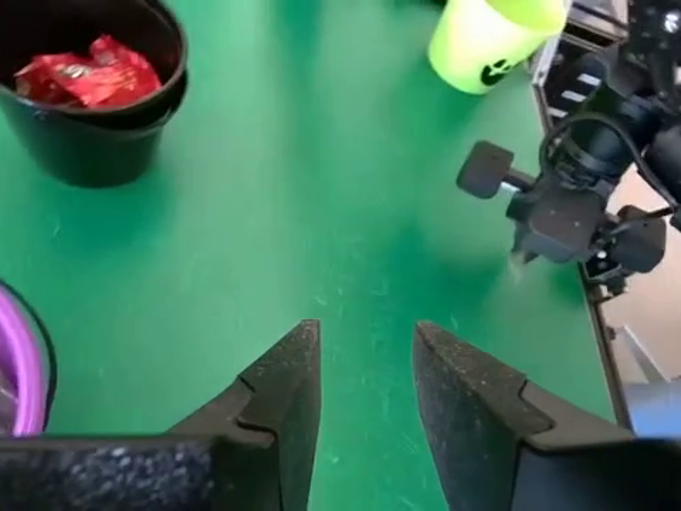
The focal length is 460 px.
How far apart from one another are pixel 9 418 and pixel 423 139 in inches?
19.02

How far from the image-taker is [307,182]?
0.472 meters

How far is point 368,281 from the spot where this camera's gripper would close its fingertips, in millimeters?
338

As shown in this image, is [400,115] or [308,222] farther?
[400,115]

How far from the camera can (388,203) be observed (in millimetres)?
498

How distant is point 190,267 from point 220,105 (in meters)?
0.187

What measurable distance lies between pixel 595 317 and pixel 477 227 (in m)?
0.172

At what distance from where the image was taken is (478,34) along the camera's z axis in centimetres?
55.6

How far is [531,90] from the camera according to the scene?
695mm

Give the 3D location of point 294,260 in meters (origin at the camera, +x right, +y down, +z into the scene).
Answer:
(-0.043, 0.005, 0.428)

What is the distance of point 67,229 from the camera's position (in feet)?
1.204

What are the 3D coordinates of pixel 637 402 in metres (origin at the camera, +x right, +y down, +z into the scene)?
(0.328, 0.162, 0.510)

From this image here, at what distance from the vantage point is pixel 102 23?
0.379 metres

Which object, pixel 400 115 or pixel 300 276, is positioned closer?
pixel 300 276

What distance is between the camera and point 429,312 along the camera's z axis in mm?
457

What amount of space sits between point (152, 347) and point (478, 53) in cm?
50.2

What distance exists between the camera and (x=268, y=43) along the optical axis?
1.774 ft

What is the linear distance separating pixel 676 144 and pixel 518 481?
0.345 metres

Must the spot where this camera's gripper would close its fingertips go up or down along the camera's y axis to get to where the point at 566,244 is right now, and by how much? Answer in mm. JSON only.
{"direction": "up", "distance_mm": 28}

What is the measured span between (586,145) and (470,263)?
17.4cm

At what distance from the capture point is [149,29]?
1.225 ft

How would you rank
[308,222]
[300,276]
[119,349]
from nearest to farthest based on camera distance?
[119,349]
[300,276]
[308,222]

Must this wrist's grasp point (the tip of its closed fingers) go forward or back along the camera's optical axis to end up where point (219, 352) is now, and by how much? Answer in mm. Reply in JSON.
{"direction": "forward", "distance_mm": 258}

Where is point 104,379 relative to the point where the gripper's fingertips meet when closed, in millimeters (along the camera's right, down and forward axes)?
(-180, 71, 220)

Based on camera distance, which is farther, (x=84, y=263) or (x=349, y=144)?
(x=349, y=144)

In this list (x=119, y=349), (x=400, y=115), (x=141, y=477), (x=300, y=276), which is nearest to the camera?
(x=141, y=477)

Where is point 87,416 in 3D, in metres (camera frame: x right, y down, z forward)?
(-0.179, 0.114, 0.316)
